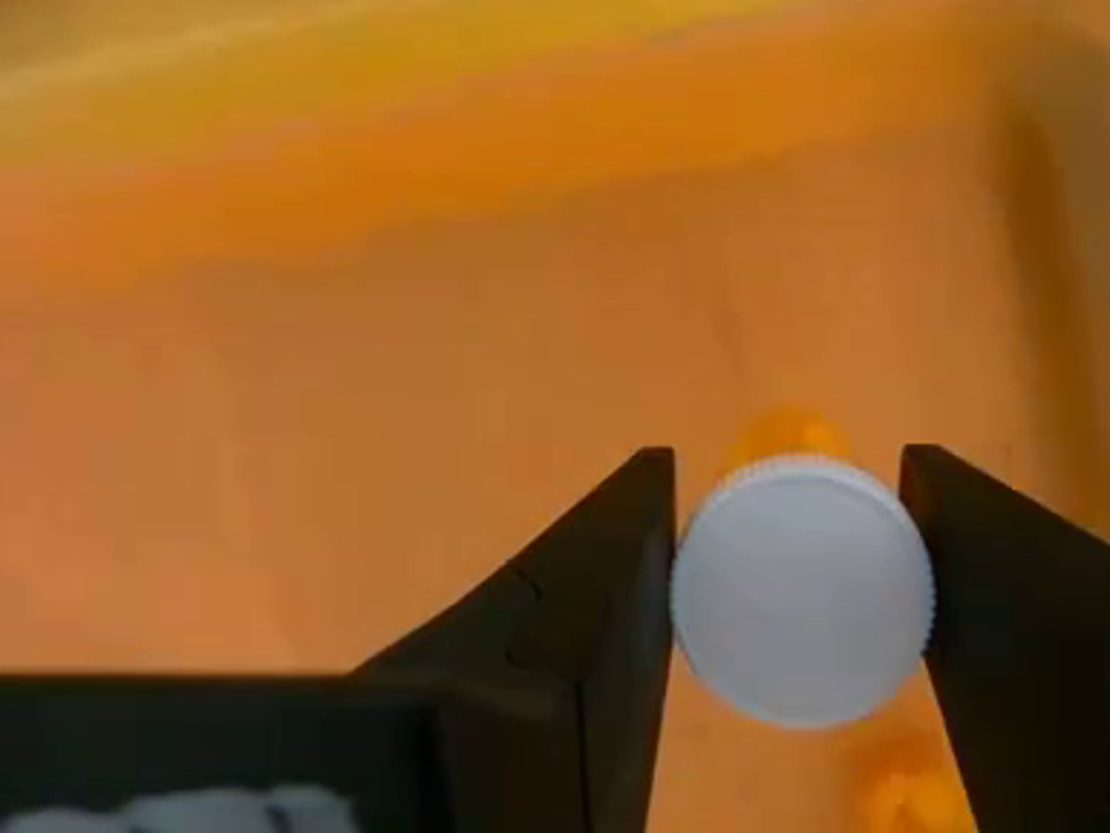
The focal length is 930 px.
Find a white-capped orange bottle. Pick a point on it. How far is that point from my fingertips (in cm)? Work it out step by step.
Where the fingertips would meet: pixel (783, 480), depth ~ 10.9 cm
White-capped orange bottle: pixel (797, 589), depth ~ 8.9 cm
Ahead = object depth - fingertip depth = 8.9 - 10.9 = -2.0 cm
Right of the fingertips ~ -0.1 cm
Down from the fingertips ~ 0.7 cm
Distance = sqrt(ahead**2 + right**2 + down**2) = sqrt((-2.0)**2 + (-0.1)**2 + 0.7**2) = 2.1 cm
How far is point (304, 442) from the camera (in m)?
0.177
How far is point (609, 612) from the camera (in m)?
0.066
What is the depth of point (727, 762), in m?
0.184
